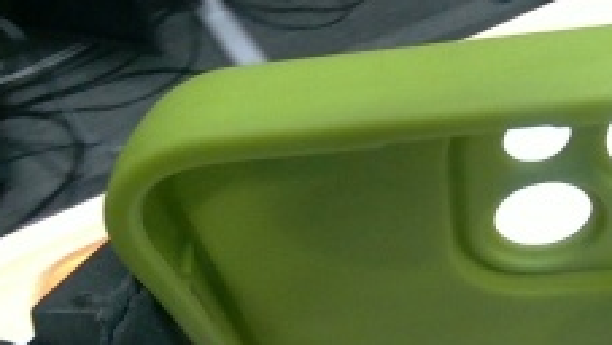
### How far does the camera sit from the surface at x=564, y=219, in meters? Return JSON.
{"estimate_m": 0.337}

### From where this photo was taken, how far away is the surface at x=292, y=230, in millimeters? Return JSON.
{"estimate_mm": 73}

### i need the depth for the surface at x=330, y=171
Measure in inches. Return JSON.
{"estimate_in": 2.6}

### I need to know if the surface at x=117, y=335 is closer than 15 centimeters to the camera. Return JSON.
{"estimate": true}

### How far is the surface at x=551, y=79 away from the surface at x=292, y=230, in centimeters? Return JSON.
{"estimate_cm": 3.6}

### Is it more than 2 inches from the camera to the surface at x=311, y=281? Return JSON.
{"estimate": true}

